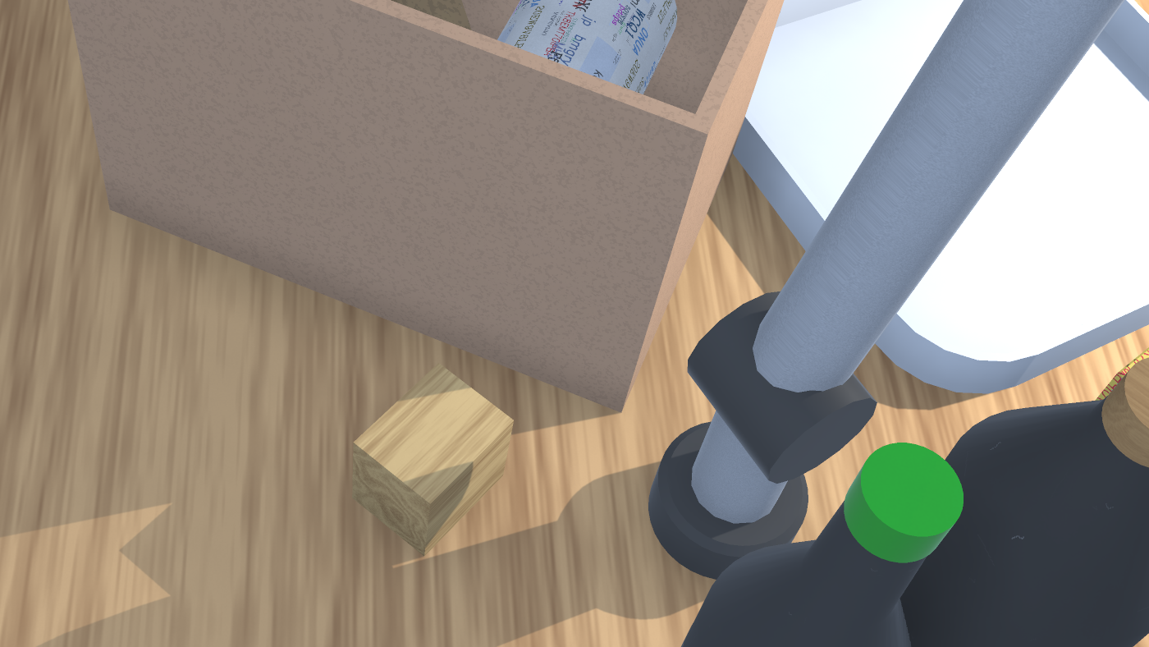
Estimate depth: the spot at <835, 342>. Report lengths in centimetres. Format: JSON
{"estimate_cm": 59.1}

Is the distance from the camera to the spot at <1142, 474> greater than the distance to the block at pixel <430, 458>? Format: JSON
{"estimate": false}

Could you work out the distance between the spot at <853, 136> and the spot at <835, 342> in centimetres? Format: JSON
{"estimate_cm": 34.4}

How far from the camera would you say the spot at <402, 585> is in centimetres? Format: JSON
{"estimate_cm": 70.4}

